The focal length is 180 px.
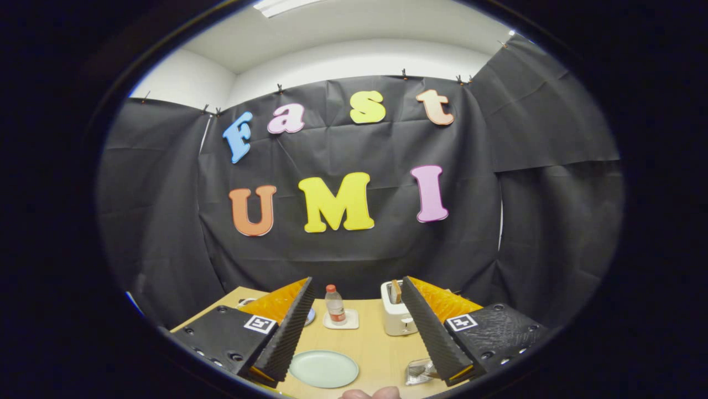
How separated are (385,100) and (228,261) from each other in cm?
148.7

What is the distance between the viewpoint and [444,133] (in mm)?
823

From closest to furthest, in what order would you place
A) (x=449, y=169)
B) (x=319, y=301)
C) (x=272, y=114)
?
(x=319, y=301) < (x=449, y=169) < (x=272, y=114)

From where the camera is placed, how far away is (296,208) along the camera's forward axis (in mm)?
862

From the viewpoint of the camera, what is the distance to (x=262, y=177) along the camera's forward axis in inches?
34.20

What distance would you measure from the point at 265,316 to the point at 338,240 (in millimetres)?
792

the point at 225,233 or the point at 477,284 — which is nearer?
the point at 477,284

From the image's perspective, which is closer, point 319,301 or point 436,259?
point 319,301

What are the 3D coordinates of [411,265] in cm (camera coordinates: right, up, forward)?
(26.8, -36.1, 83.2)

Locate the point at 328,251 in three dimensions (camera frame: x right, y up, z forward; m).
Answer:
(-0.154, -0.277, 0.850)

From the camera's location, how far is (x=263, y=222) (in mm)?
859

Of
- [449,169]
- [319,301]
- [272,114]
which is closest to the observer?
[319,301]

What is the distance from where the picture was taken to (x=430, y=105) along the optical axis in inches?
32.68

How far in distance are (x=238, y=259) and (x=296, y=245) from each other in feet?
1.406

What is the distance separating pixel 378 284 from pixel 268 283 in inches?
24.71

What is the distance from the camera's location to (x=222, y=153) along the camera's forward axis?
87.6cm

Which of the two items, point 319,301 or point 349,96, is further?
point 349,96

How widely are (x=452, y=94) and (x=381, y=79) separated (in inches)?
18.57

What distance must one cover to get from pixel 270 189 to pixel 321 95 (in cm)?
71.6

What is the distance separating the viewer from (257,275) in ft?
2.758

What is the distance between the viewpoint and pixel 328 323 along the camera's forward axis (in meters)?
0.538

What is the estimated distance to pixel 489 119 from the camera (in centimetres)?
69.6

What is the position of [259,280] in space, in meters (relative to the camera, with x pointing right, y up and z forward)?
(-0.589, -0.521, 0.839)
